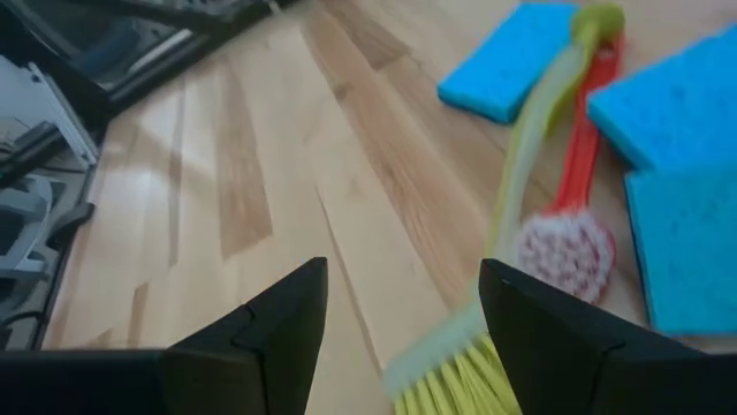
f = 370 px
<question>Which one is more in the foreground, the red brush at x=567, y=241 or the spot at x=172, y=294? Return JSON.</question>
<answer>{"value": "red brush at x=567, y=241"}</answer>
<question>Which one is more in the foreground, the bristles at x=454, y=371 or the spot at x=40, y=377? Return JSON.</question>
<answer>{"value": "spot at x=40, y=377"}</answer>
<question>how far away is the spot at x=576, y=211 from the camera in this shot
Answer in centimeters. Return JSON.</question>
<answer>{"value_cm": 15.3}</answer>
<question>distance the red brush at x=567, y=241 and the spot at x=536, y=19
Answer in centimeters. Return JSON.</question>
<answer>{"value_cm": 19.4}</answer>
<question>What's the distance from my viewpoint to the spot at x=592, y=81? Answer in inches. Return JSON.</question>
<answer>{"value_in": 8.3}</answer>
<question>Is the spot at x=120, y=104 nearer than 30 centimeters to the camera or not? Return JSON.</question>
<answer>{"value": false}</answer>
